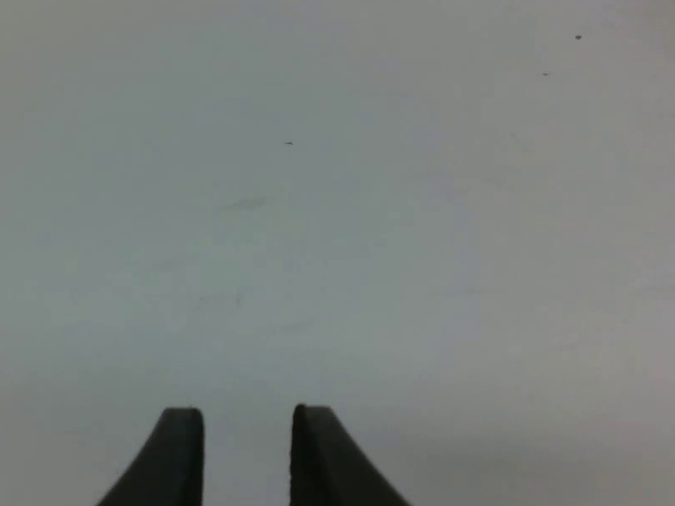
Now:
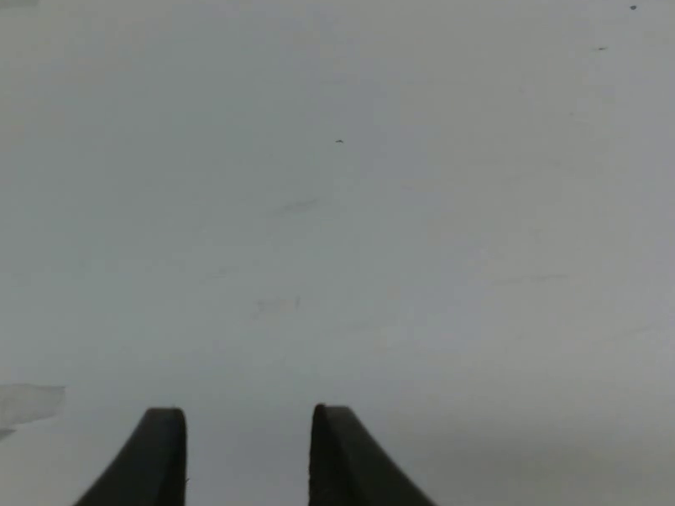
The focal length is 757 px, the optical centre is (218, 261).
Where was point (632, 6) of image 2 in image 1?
[579, 34]
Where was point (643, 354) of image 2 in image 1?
[568, 370]
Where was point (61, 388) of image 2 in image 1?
out of view
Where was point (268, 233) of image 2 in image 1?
[215, 228]
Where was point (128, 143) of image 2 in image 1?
[78, 127]
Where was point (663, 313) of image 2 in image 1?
[590, 331]
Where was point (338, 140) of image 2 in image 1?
[290, 141]
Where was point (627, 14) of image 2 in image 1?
[574, 41]
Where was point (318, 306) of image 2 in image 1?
[260, 304]
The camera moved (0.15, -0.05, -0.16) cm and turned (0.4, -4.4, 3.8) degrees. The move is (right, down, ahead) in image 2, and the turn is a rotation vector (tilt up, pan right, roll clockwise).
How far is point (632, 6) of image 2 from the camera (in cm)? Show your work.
Match in image 1: (579, 34)
Lens distortion: small
With the camera's turn undone = (579, 34) rotated by (-0.4, 4.4, -3.8) degrees = (636, 4)
Parallax in x = 636 − 632 = 4 px, too small to triangulate
Depth by eye ≈ 42.2 cm
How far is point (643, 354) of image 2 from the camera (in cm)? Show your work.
Match in image 1: (568, 370)
Lens distortion: small
With the camera's turn undone = (568, 370) rotated by (-0.4, 4.4, -3.8) degrees = (649, 354)
Parallax in x = 649 − 643 = 6 px, too small to triangulate
Depth by eye ≈ 26.0 cm
